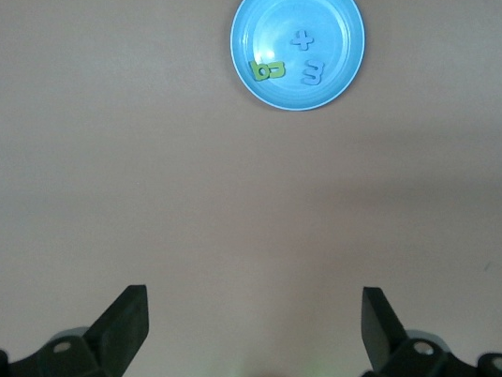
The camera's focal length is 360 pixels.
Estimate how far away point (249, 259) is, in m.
0.633
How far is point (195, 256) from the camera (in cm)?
63.6
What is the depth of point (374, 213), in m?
0.609
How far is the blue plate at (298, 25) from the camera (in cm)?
53.5
